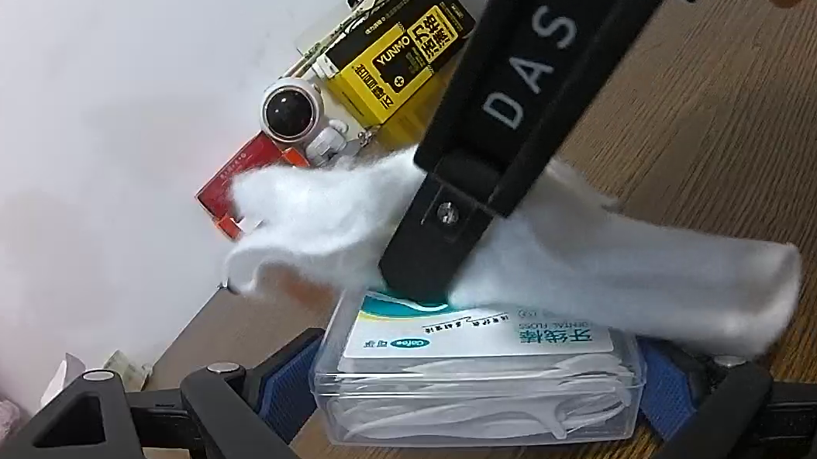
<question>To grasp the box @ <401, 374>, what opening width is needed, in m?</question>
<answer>0.032m</answer>
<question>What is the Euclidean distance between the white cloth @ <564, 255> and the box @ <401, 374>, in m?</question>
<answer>0.044m</answer>
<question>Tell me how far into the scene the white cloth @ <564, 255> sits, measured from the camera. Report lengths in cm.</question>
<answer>12.0cm</answer>
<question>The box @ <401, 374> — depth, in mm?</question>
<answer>120mm</answer>
